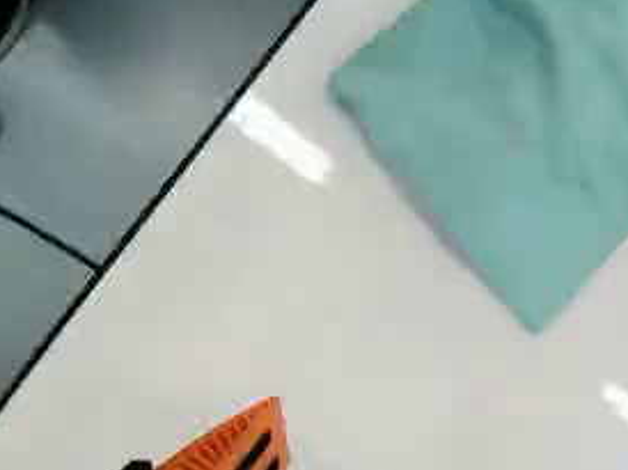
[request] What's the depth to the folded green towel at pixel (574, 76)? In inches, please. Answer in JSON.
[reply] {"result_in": 10.1}
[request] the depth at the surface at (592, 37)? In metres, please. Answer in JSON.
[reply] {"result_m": 0.259}
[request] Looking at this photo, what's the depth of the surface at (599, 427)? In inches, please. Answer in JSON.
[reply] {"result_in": 10.9}
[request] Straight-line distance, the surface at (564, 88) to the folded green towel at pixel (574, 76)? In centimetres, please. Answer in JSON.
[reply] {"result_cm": 0.8}
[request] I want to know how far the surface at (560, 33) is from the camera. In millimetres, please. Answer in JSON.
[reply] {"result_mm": 253}
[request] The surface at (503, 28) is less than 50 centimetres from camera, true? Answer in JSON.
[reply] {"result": true}
